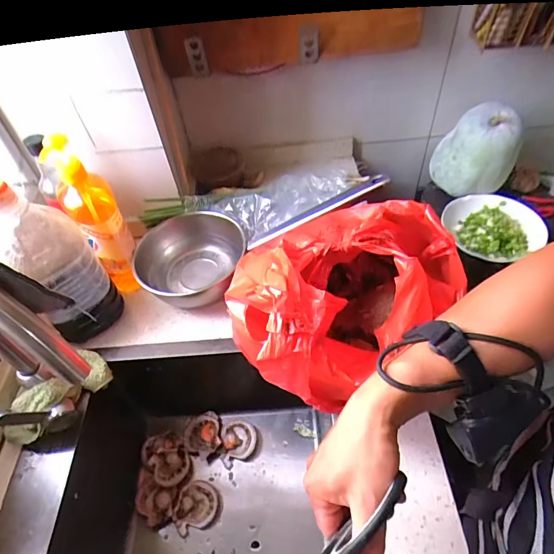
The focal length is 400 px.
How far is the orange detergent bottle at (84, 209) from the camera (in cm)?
62.7
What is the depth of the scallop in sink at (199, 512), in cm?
66.5
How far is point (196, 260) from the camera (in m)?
0.641
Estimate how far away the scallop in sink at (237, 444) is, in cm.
73.2
